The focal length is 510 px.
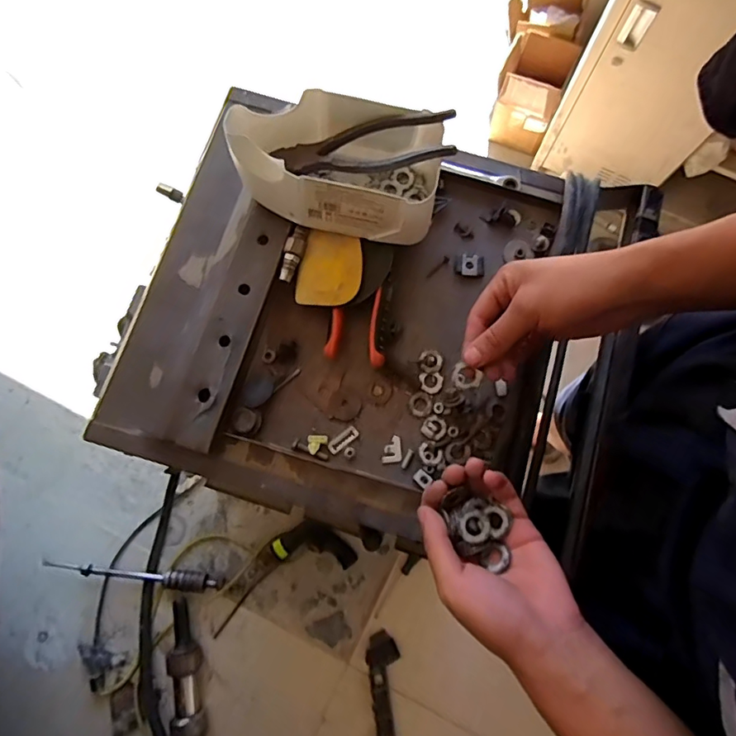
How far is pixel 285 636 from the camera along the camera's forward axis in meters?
1.299

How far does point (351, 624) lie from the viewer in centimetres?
128.5

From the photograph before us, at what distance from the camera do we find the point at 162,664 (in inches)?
51.40

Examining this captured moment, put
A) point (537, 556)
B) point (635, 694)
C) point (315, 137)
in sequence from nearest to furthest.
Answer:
point (635, 694), point (537, 556), point (315, 137)

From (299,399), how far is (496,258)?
235mm

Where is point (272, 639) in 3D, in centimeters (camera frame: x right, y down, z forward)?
(-22.5, 64.4, 130.1)

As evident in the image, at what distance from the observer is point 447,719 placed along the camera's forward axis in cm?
125.4

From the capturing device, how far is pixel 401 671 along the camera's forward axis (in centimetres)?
126.9

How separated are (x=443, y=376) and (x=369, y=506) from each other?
0.135 metres

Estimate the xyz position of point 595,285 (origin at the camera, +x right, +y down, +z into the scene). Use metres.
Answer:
(0.153, -0.056, 0.331)

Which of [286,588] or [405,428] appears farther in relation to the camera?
[286,588]

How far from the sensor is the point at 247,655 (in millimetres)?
1302

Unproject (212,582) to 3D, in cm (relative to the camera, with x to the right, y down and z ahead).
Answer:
(-37.1, 51.1, 130.9)

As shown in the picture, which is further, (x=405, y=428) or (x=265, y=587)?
(x=265, y=587)

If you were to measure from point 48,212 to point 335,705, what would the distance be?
1860 mm

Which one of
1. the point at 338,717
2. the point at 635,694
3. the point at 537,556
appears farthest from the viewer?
the point at 338,717

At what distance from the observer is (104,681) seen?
128.8 cm

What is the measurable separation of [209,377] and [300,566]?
38.31 inches

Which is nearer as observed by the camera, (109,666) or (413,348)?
(413,348)

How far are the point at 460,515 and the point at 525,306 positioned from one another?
6.24 inches

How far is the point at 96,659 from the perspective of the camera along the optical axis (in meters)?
1.293

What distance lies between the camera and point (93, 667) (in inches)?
50.60

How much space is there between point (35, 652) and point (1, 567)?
217 millimetres
